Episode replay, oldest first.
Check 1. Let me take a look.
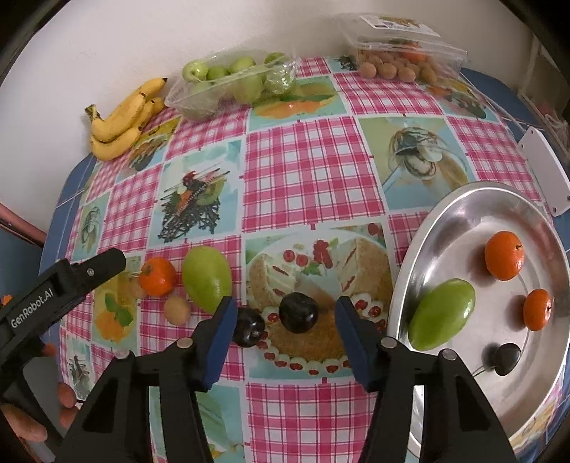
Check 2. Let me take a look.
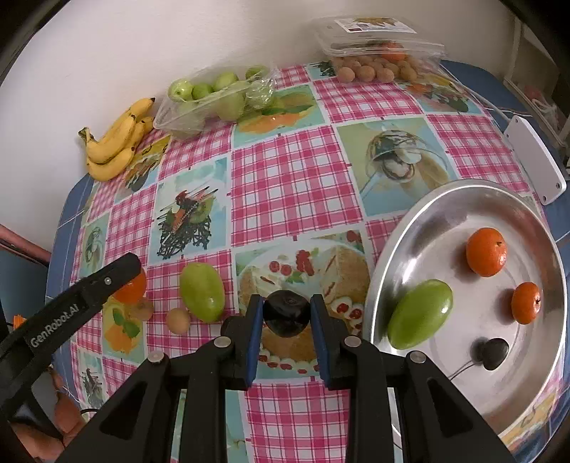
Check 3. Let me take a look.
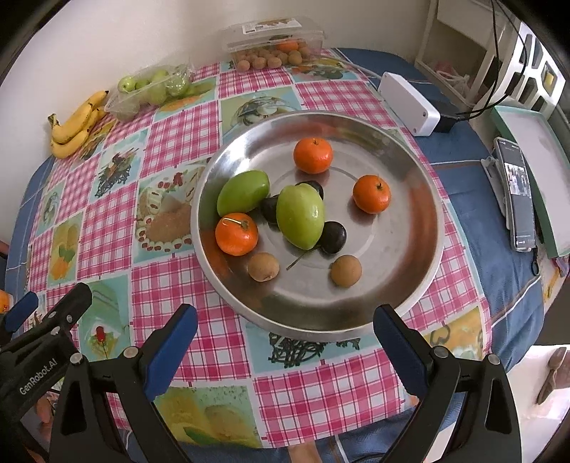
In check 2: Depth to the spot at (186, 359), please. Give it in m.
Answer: 0.07
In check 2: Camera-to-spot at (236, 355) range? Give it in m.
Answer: 0.07
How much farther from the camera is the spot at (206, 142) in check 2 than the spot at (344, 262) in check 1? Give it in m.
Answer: 0.11
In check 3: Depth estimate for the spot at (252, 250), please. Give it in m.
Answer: 0.20
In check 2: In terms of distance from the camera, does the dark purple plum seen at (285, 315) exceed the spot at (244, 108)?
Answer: no
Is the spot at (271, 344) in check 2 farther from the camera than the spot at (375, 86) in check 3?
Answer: no
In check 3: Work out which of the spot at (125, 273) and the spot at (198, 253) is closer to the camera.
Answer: spot at (198, 253)
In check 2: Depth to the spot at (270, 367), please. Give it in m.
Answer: 0.16
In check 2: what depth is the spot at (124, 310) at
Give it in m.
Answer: 0.22
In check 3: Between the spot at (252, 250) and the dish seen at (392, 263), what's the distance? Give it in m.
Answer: 0.13
